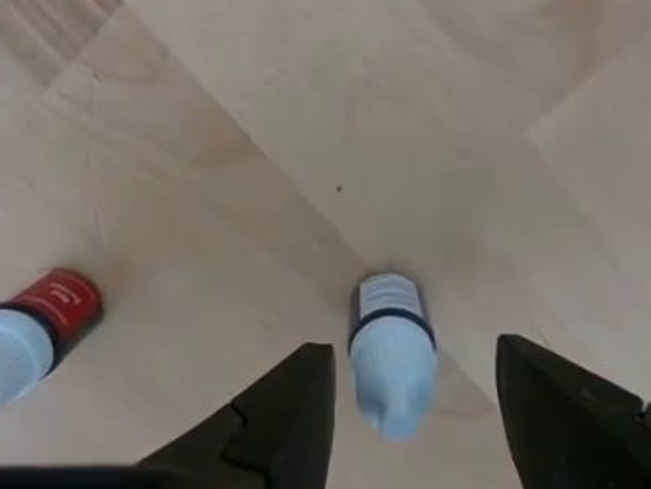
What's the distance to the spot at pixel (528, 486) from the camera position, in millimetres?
87

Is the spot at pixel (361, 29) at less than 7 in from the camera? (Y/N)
Y

